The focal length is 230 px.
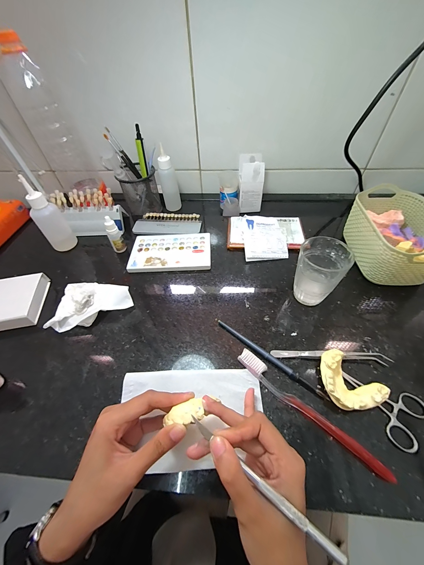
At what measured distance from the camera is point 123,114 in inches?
25.41

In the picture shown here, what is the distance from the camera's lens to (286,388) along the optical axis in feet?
0.946

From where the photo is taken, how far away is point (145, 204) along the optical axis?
554 mm

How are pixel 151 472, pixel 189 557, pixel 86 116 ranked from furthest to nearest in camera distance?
pixel 86 116
pixel 189 557
pixel 151 472

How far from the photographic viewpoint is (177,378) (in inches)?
11.74

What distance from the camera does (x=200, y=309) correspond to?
37.2cm

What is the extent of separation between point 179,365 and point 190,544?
0.262 metres

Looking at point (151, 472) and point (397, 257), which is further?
point (397, 257)

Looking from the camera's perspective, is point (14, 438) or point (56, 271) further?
point (56, 271)

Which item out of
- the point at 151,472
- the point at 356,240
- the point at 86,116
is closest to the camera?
the point at 151,472

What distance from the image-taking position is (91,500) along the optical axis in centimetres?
19.3

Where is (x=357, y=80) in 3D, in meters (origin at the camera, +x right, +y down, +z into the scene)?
(0.353, -0.492, 0.557)

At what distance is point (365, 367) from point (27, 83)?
699 millimetres

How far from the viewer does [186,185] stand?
0.621m

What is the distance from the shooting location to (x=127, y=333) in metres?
0.349

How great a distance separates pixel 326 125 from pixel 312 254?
50.7 centimetres

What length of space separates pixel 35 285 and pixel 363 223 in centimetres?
56.0

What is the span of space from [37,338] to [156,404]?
0.835ft

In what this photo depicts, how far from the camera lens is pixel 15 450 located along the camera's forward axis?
0.257 metres

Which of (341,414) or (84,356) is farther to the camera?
(84,356)

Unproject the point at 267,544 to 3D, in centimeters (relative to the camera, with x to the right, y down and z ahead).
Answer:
(4.1, 19.4, 16.9)

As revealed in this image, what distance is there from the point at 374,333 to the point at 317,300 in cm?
8.8

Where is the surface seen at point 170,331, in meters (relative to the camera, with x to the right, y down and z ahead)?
(-0.063, 0.074, 0.345)
